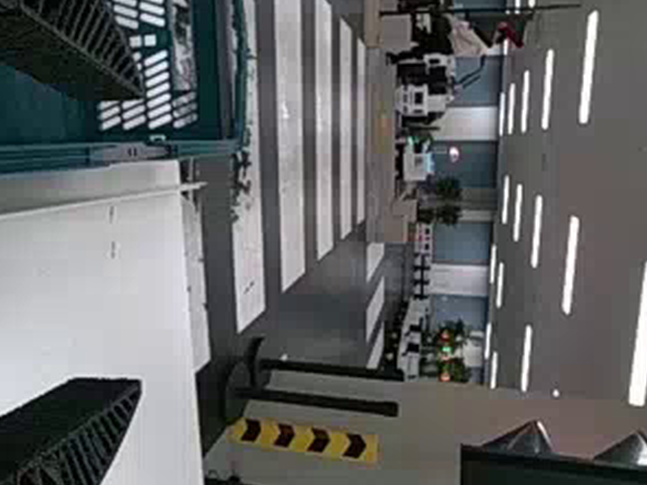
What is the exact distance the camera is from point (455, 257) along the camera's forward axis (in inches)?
506.57

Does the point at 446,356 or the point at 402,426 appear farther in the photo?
the point at 446,356

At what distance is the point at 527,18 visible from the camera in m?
5.603

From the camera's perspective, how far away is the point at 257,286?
2.890 meters

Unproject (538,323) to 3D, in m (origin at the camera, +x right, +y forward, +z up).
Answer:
(3.467, 7.664, -1.310)

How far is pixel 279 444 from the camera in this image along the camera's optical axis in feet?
8.128

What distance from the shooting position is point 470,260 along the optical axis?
12779 mm

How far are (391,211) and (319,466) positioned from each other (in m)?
5.356

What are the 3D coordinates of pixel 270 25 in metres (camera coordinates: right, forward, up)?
(-0.321, 2.883, 1.328)

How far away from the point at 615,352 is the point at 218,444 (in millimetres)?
3745

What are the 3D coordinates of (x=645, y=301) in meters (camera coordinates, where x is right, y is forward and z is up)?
(2.540, 3.725, -0.467)

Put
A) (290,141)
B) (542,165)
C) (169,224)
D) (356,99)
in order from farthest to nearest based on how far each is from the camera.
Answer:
(542,165) → (356,99) → (290,141) → (169,224)

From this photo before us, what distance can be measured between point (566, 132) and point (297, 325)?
4.966 metres

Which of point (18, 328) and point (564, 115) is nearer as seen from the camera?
point (18, 328)

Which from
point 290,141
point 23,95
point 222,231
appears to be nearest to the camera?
point 23,95

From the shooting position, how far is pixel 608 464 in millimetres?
1513

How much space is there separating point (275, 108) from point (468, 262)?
421.44 inches

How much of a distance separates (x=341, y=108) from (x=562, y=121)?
3.752 meters

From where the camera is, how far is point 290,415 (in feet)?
8.605

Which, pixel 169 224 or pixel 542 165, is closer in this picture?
pixel 169 224

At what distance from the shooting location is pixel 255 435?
8.309ft

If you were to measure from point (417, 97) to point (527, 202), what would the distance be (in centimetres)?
296.7

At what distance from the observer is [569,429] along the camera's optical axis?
2532 mm
